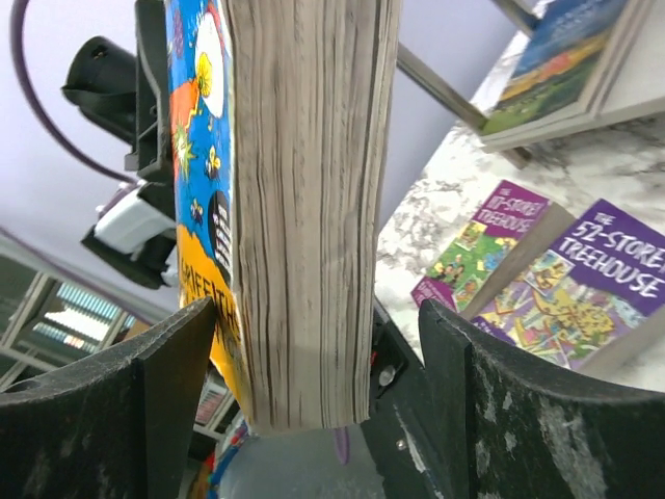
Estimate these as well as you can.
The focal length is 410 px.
Question: Depth reading at the point at (413, 131) (millimeters)? Use a full sentence.
Answer: From the viewpoint of this photo, the point at (413, 131) is 833 millimeters away.

Question: What is the depth value of the point at (45, 343) (millimeters)? Use a full sentence.
Answer: The picture puts the point at (45, 343) at a depth of 2458 millimeters.

Question: What's the depth to the point at (254, 33) (millimeters)? Use a full sentence.
Answer: The point at (254, 33) has a depth from the camera of 100 millimeters.

Question: Now determine: the point at (555, 299) or the point at (317, 408), which is farther from the camera? Use a full sentence.
Answer: Between the point at (555, 299) and the point at (317, 408), the one lying at greater depth is the point at (555, 299).

Question: Could you estimate how far the point at (321, 250) is from the camera (millimeters)? Use a full sentence.
Answer: The picture puts the point at (321, 250) at a depth of 117 millimeters.

Question: I need to know: is the point at (50, 333) over 5000 millimeters from the camera? Return a boolean.
Answer: False

